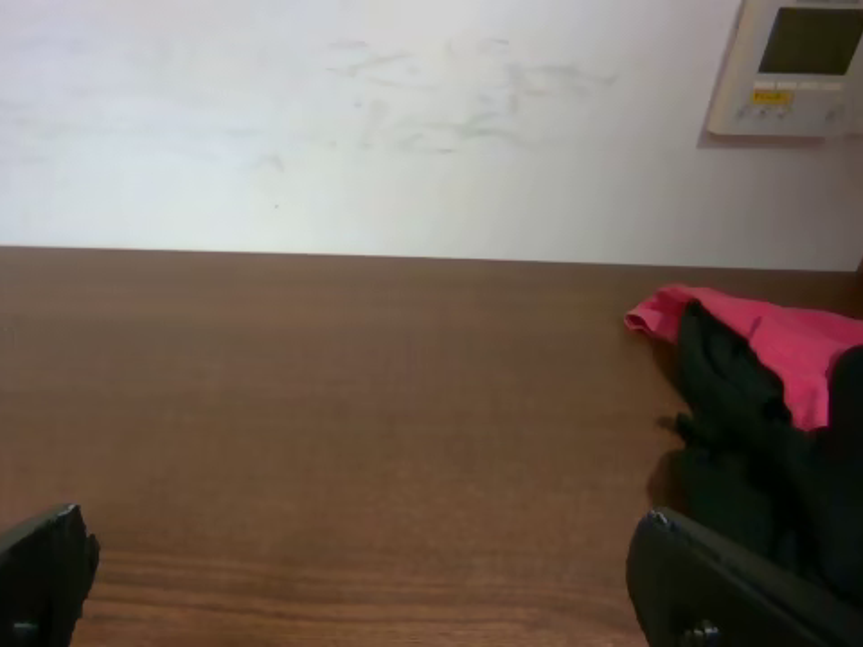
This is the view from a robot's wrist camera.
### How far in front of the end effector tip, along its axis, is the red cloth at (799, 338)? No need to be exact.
Around 29 cm.

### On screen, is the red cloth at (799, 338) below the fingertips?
No.

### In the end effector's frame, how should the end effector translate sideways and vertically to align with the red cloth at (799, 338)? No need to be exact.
Right 30 cm, down 10 cm.

